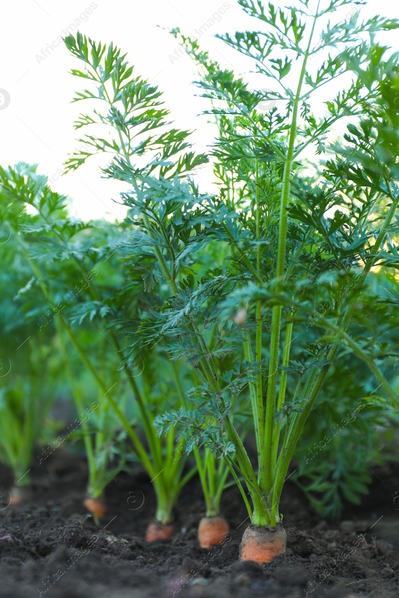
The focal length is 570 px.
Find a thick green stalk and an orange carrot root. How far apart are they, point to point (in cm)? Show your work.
Thick green stalk: at (280, 271), depth ≈ 44.0 cm
Orange carrot root: at (262, 543), depth ≈ 46.5 cm
Difference in the image plane ≈ 22.0 cm
Depth difference = 46.5 - 44.0 = 2.5 cm
Straight-line distance = sqrt(difference in the image plane^2 + depth difference^2) = sqrt(22.0^2 + 2.5^2) = 22.1 cm
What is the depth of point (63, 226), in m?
0.58
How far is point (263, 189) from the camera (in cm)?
46.4
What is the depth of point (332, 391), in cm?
59.6
